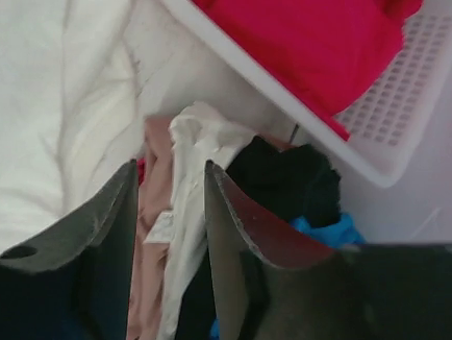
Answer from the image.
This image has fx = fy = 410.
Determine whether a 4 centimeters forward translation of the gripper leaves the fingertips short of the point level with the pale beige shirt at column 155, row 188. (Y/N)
Y

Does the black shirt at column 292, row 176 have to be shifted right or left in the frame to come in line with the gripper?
left

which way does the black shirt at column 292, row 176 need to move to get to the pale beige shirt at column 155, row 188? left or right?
left

